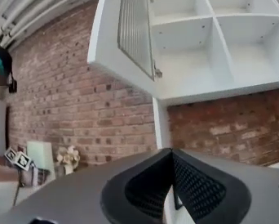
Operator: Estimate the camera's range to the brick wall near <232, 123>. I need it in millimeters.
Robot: 565mm
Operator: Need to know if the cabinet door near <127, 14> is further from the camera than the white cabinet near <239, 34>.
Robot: no
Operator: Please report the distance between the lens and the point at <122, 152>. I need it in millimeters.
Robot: 780mm
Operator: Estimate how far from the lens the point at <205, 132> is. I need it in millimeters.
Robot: 618mm
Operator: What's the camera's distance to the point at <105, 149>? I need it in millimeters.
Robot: 823mm
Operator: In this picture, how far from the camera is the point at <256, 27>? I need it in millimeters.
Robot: 333mm
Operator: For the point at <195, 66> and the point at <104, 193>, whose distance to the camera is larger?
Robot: the point at <195, 66>
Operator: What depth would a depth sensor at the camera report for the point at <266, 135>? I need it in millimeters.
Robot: 484mm
